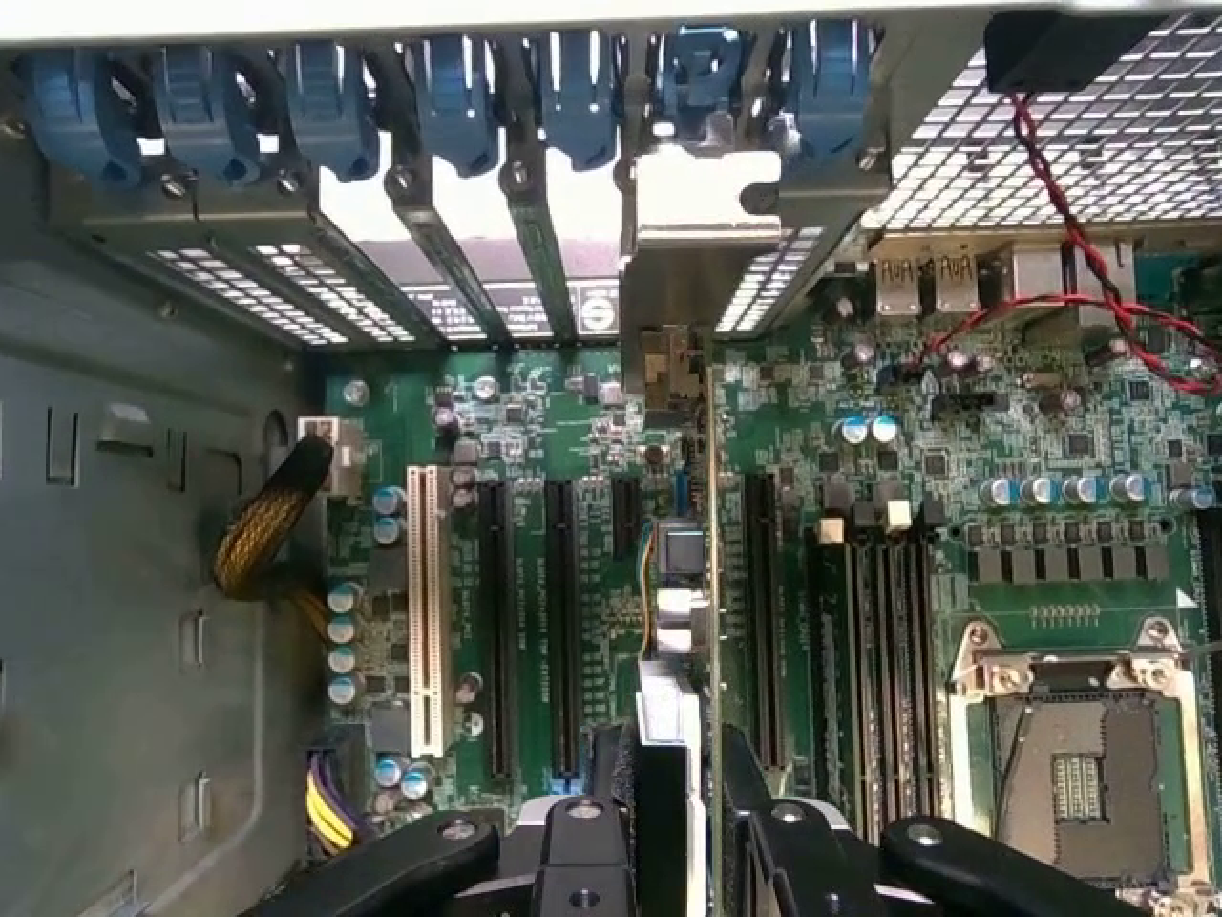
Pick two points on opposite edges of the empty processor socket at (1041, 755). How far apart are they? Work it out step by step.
Actual span ≈ 7.7 cm
Edges: (954, 758), (1202, 752)
Apparent span = sqrt((1202 - 954)^2 + (758 - 752)^2) = 248 px
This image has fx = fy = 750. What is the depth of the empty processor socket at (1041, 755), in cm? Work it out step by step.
Distance = focal length * actual span / apparent span = 750 * 7.7 / 248 = 23.3 cm
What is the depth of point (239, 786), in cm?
19.5
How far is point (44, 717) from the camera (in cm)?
13.0
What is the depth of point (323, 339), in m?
0.222
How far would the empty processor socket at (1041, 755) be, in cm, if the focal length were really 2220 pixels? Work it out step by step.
Distance = focal length * actual span / apparent span = 2220 * 7.7 / 248 = 68.9 cm
